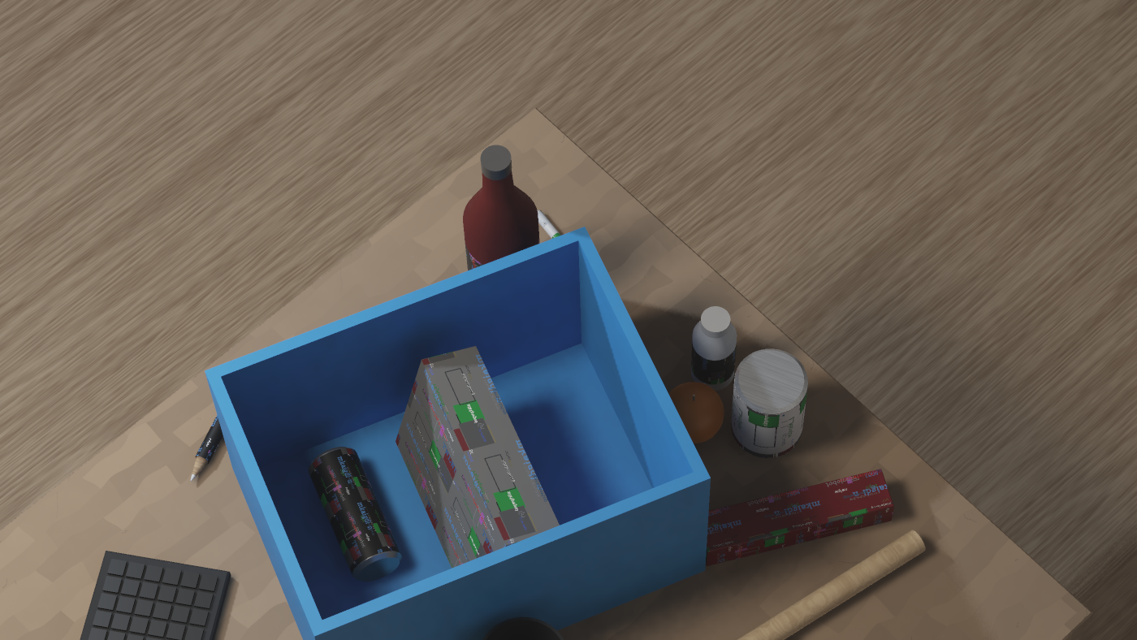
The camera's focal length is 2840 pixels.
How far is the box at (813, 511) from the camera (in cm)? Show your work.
True span ≈ 19.0 cm
Endpoints: (708, 538), (889, 493)
Apparent span = √((889 − 708)² + (538 − 493)²) = 187 px
Distance from the camera = focal length × true span / apparent span = 2840 × 19.0 / 187 = 288.6 cm
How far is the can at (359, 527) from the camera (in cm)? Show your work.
True span ≈ 14.1 cm
Endpoints: (327, 450), (381, 577)
Apparent span = √((381 − 327)² + (577 − 450)²) = 138 px
Distance from the camera = focal length × true span / apparent span = 2840 × 14.1 / 138 = 290.2 cm
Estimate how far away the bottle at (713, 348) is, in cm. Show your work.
True span ≈ 4.4 cm
Endpoints: (692, 347), (735, 349)
Apparent span = √((735 − 692)² + (349 − 347)²) = 43 px
Distance from the camera = focal length × true span / apparent span = 2840 × 4.4 / 43 = 290.6 cm
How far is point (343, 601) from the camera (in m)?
2.859
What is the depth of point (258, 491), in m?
2.679
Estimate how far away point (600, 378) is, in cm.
296.4
